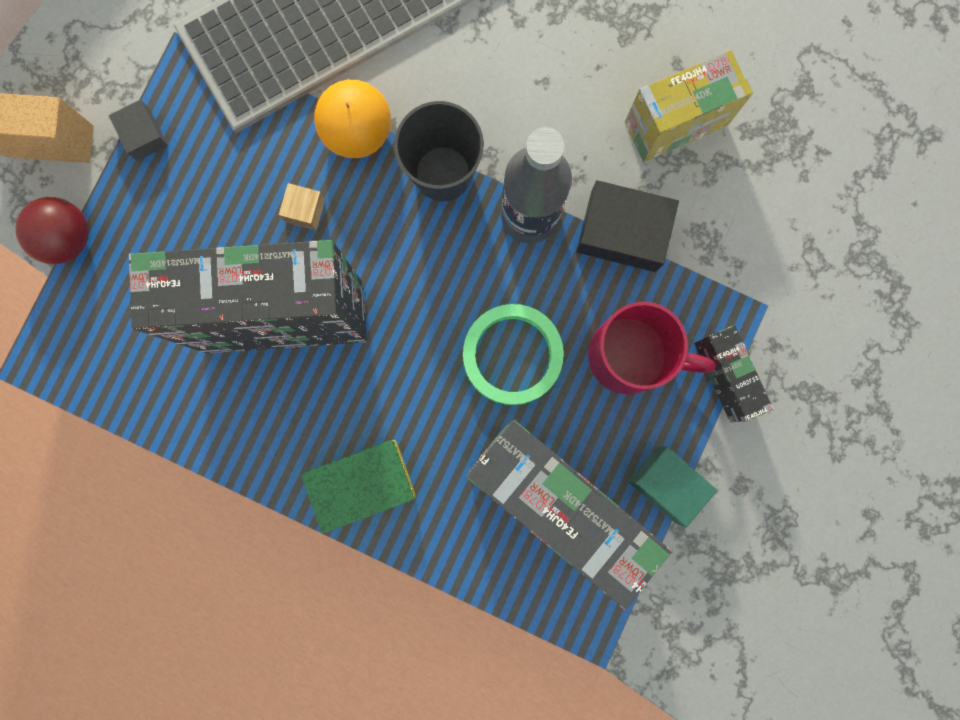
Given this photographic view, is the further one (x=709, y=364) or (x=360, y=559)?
(x=360, y=559)

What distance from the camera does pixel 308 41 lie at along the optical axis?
98.8cm

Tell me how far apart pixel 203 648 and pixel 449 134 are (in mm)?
1020

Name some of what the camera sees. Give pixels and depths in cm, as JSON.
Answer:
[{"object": "ball", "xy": [52, 230], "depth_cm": 92.4}, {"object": "block", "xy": [138, 130], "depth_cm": 96.9}]

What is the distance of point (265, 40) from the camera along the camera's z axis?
99.1cm

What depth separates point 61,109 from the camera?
0.922 meters

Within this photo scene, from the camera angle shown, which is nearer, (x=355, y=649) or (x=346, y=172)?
(x=346, y=172)

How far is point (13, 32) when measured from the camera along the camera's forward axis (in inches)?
42.84

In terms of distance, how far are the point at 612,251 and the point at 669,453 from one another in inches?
7.99

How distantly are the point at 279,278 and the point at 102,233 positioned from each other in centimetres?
32.1

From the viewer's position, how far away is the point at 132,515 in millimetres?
1592

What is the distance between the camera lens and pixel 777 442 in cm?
97.0

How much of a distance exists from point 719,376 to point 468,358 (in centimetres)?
24.6

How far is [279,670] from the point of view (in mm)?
1571

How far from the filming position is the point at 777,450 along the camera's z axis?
0.969 m

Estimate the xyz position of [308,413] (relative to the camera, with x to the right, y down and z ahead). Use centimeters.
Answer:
(-17.3, 5.4, 97.2)

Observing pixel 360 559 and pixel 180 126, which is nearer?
pixel 180 126

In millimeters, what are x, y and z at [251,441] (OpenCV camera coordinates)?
(-230, 82, 970)
